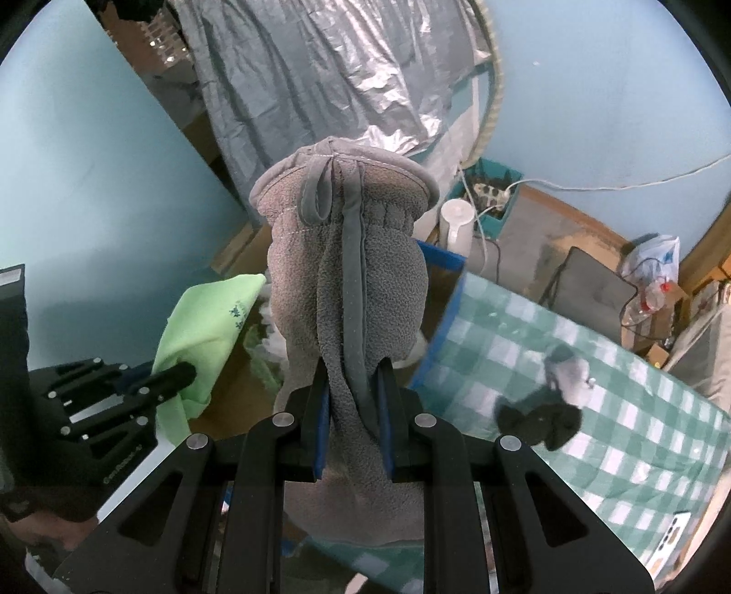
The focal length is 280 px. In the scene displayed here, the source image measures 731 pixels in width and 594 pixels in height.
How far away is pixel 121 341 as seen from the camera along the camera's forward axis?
334 mm

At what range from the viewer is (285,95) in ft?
1.07

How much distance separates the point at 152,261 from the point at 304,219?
1.147ft

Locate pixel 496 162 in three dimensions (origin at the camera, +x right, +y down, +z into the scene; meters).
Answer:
(0.673, -0.633, 1.107)

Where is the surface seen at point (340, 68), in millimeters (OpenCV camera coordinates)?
(-22, -363, 343)

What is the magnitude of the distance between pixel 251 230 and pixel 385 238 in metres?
0.37

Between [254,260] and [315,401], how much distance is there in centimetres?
26.7

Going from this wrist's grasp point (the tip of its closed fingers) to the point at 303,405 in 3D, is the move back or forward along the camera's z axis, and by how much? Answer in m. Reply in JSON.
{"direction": "back", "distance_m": 0.042}

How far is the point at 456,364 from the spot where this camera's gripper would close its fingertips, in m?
0.21

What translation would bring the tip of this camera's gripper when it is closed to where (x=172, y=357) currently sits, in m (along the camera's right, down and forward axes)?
(-0.126, 0.006, 0.033)

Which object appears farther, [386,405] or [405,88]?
[405,88]

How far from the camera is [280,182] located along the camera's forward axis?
0.396 feet

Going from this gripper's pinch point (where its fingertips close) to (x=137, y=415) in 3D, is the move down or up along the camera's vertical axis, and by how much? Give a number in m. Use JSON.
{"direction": "down", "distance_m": 0.033}

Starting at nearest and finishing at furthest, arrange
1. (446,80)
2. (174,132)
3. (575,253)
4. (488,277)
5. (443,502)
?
(443,502)
(174,132)
(446,80)
(575,253)
(488,277)

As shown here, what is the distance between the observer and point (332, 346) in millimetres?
105

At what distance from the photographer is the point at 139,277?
0.33 metres

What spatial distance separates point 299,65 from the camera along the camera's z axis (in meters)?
0.31

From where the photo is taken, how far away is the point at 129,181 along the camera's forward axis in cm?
25.3

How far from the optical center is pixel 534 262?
1.01 metres

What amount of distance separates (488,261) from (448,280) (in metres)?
0.94

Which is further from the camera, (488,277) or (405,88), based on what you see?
(488,277)

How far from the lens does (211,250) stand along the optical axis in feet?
1.35

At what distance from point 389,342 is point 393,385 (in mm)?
21

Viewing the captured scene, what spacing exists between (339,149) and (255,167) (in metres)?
0.31

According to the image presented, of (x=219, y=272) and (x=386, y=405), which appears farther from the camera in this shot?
(x=219, y=272)

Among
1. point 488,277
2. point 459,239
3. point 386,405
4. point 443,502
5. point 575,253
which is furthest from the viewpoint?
point 488,277

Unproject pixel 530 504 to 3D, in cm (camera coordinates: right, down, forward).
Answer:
(4.0, 4.8, 4.2)
